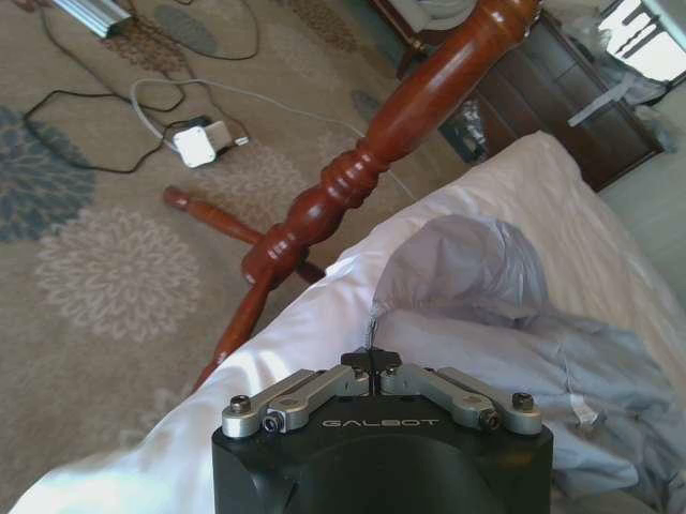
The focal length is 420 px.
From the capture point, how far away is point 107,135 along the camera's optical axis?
1.092 metres

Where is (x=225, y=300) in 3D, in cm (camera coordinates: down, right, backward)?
(9.4, -29.6, -105.0)

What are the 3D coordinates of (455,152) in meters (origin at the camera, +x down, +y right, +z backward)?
(-0.750, 0.750, -2.874)

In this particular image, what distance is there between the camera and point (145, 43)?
1.389 metres

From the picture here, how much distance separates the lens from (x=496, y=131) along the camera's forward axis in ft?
9.859

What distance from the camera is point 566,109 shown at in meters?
2.759

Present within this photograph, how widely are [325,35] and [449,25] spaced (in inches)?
32.54

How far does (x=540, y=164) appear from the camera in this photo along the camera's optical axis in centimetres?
125.1

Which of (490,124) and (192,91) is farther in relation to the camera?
(490,124)

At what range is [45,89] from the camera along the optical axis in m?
1.046

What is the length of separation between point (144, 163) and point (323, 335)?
100.1cm

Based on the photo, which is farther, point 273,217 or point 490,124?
point 490,124

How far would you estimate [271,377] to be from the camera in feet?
0.947

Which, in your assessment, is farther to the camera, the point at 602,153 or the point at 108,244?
the point at 602,153

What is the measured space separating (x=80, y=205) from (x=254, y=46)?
49.25 inches

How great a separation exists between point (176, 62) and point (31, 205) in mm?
807

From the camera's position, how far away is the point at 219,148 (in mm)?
1234
